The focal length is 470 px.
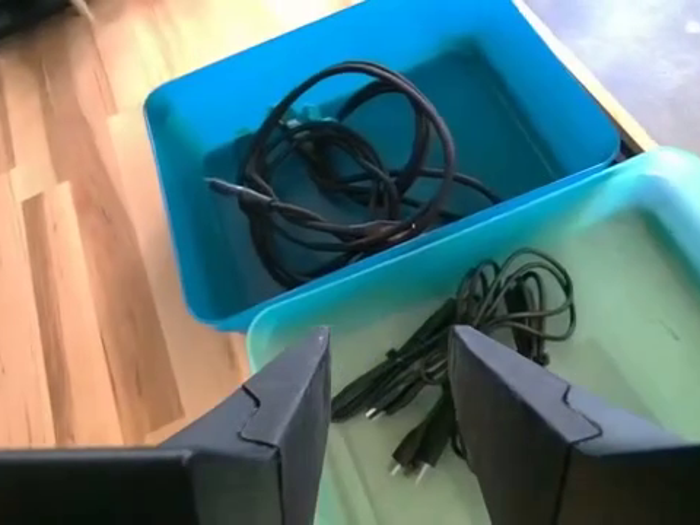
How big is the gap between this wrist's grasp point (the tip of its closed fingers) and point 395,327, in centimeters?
19.5

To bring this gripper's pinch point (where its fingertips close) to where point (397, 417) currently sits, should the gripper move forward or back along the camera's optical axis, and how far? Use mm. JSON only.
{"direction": "forward", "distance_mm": 173}

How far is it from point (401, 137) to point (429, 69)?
69mm

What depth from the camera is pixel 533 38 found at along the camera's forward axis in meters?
0.302

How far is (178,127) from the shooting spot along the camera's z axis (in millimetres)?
366

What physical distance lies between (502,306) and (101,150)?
35.5 cm

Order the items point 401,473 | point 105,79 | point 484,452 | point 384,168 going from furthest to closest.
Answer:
1. point 105,79
2. point 384,168
3. point 401,473
4. point 484,452

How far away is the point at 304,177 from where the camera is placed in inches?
14.04

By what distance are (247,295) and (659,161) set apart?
0.263 meters

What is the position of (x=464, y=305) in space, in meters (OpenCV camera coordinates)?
(0.069, 0.026, 0.283)

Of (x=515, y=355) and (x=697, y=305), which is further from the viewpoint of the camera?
(x=697, y=305)

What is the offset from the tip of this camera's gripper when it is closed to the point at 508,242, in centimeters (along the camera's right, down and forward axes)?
(8.2, -3.0, 16.9)

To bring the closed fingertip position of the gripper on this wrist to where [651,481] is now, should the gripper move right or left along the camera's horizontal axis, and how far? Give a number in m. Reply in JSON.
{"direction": "right", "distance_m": 0.018}

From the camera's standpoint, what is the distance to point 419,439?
268mm

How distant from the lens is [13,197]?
0.404m

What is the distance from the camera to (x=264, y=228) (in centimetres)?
33.8

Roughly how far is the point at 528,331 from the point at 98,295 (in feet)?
0.990

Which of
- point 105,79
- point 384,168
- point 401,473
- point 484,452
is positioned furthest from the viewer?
point 105,79

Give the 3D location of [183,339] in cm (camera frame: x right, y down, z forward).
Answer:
(-11.5, 5.3, 32.7)

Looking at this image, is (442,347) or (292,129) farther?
(292,129)

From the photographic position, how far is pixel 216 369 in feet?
1.030

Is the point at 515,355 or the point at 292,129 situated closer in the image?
the point at 515,355

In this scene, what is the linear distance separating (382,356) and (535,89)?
0.208 meters

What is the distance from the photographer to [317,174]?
347mm

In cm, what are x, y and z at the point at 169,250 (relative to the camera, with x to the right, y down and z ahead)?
(-13.6, -0.9, 35.7)

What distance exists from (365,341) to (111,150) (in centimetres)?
28.2

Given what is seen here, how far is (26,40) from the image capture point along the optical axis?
48.8cm
